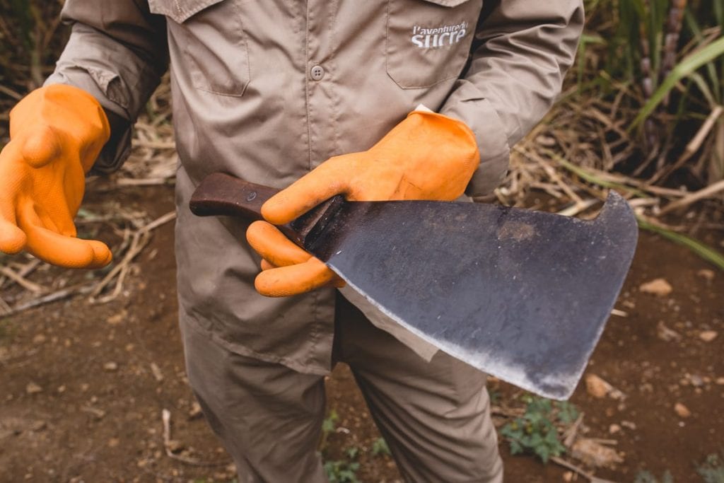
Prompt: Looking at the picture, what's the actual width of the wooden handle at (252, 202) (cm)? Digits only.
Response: 3.7

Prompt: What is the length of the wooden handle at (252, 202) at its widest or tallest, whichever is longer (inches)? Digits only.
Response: 5.4

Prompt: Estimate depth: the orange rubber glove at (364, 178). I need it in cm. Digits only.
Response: 94.0

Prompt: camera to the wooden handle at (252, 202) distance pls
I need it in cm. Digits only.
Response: 98.0

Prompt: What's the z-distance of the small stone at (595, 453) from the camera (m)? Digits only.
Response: 1.539

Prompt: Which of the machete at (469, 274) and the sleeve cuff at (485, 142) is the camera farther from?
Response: sleeve cuff

